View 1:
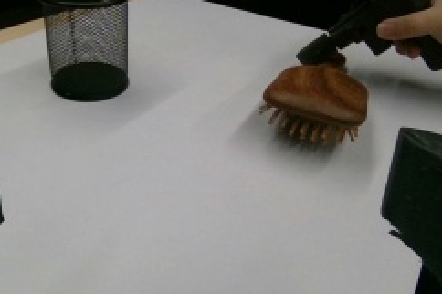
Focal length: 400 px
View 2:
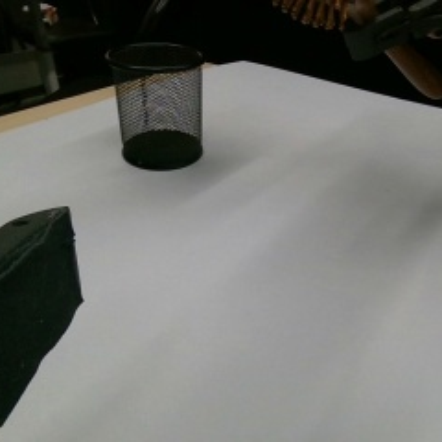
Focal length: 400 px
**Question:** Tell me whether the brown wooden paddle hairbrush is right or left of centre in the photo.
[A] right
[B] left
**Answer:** [A]

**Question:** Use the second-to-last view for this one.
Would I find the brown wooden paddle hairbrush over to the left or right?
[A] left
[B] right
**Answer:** [B]

